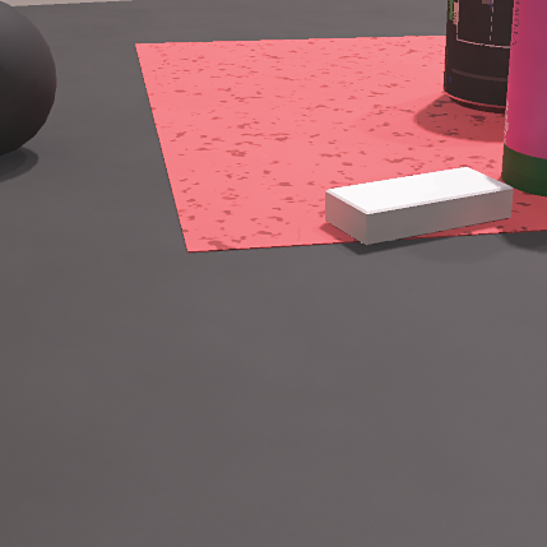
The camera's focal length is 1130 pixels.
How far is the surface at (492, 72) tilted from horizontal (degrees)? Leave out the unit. 90
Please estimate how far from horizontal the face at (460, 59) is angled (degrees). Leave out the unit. 90
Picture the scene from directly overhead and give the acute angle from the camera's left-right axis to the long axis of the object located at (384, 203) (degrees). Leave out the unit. 27
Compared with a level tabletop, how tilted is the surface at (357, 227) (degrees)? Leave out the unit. 90
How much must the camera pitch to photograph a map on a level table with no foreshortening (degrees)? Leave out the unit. 68
